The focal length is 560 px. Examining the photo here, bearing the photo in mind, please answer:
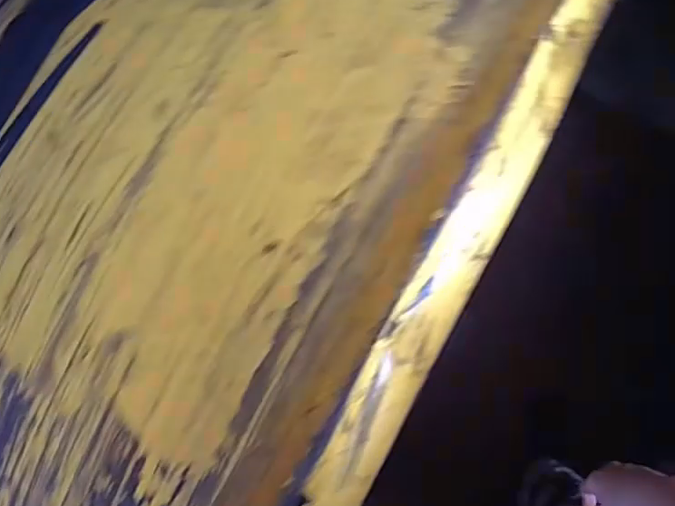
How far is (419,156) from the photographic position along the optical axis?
0.57m

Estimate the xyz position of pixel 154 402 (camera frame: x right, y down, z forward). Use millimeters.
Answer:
(-190, 147, 536)

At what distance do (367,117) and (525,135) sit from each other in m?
0.17

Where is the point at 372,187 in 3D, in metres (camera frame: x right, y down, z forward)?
(0.035, -0.066, 0.562)

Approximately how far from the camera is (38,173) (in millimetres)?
693

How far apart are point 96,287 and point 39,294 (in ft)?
0.30

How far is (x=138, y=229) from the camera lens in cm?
61.4

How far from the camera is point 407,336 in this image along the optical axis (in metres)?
0.53

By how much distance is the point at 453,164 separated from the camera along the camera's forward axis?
552 millimetres

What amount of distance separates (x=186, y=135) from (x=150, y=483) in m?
0.39

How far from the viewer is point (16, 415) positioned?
575 millimetres

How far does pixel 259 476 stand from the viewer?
48.6 cm

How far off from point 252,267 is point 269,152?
0.446ft

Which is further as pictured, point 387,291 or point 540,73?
point 540,73

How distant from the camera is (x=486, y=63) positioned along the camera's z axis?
0.59 m

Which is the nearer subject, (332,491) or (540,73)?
(332,491)

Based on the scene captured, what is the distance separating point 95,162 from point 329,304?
379 millimetres

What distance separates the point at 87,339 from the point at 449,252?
1.331 ft

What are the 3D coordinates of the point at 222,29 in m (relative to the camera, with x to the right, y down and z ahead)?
(-0.160, -0.306, 0.709)

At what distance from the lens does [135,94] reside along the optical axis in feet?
2.30
